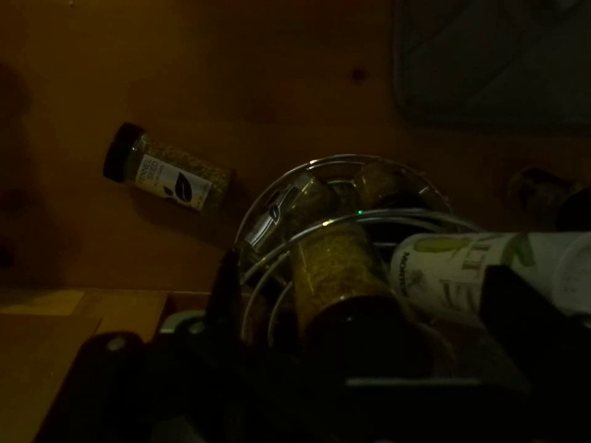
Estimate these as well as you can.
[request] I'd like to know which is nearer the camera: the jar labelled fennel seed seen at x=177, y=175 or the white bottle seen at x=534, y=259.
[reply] The white bottle.
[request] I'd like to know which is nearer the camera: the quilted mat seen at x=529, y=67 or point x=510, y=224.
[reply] The quilted mat seen at x=529, y=67.
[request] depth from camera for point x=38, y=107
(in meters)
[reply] ~0.343 meters.
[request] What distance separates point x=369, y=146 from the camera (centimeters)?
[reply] ~36.8 centimeters.
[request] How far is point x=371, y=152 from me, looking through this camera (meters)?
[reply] ~0.370 meters.
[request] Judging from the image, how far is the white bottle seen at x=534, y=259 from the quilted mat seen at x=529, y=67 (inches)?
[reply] ~9.9 inches.
